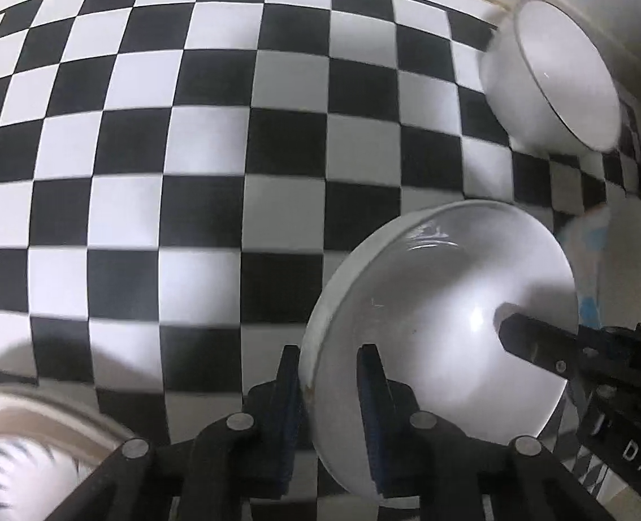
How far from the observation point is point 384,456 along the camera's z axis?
6.8 centimetres

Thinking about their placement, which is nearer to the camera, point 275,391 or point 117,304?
point 275,391

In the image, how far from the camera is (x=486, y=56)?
20.3 centimetres

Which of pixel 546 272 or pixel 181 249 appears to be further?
pixel 181 249

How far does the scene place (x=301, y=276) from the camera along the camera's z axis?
7.15 inches

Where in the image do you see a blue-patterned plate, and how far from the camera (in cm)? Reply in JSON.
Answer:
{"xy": [618, 258], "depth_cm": 24.9}

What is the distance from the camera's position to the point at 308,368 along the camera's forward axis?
0.104 m

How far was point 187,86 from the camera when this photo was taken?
165 mm

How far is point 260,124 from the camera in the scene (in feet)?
0.576

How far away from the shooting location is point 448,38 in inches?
7.95

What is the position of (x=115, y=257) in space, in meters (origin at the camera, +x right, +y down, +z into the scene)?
(-0.108, -0.002, 0.160)

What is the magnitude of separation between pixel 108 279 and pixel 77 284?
2.1 cm

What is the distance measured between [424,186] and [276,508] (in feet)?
0.730

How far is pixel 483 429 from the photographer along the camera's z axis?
0.146 metres

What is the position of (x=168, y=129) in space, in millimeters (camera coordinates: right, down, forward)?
(-82, -70, 164)

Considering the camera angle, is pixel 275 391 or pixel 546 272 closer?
pixel 275 391

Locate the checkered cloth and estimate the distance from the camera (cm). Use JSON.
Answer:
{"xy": [127, 191], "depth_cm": 16.0}

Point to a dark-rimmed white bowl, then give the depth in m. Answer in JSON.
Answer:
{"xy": [551, 71], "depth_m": 0.221}

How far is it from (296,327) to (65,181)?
0.155 m

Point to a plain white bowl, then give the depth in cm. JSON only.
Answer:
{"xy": [427, 309], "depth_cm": 15.6}

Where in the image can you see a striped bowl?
[20, 468]

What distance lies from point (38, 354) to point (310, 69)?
0.233 metres
